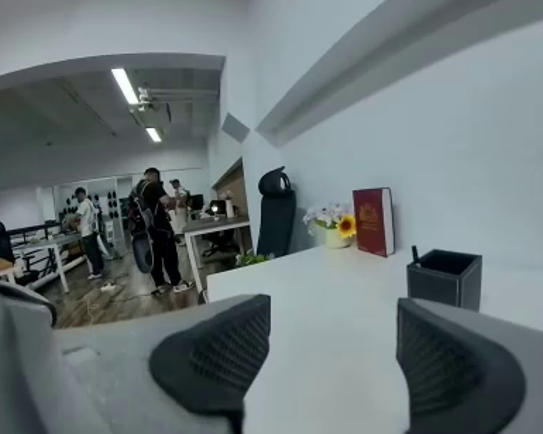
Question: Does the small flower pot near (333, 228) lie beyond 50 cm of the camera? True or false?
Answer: true

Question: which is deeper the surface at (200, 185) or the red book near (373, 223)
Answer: surface at (200, 185)

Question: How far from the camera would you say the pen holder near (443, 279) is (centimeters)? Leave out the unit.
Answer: 20.8

